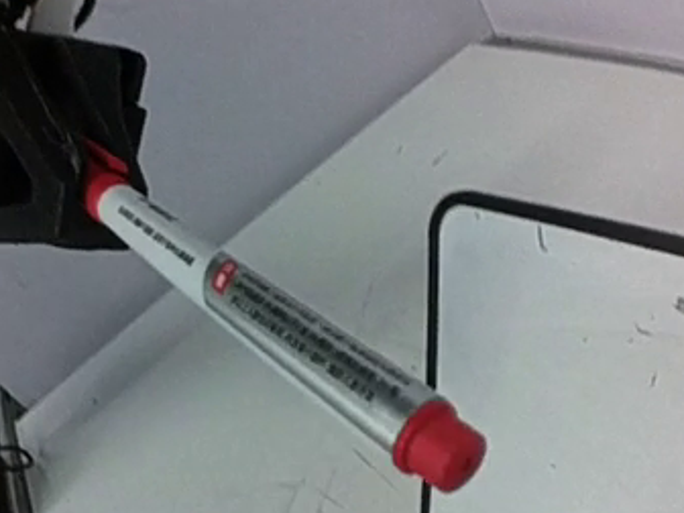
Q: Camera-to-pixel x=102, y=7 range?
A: 656 mm.
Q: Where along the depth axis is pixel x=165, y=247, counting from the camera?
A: 125 mm.
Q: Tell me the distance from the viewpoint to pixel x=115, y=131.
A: 182 mm.
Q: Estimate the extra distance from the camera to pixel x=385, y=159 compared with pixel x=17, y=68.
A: 571 mm.
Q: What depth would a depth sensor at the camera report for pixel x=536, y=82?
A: 704 mm.
